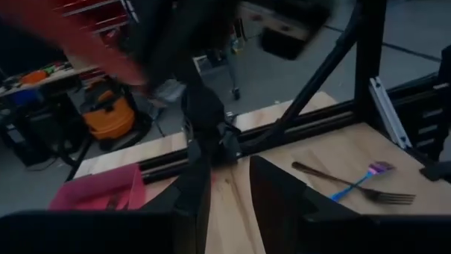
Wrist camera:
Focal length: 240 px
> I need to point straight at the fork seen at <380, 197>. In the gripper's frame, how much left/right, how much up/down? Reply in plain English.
It's 10.2in right and 7.3in down.
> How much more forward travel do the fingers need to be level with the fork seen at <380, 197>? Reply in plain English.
About 9.0in along the axis.
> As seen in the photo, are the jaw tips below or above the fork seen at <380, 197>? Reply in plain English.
In the photo, the jaw tips are above the fork seen at <380, 197>.
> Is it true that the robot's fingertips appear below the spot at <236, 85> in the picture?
Yes.
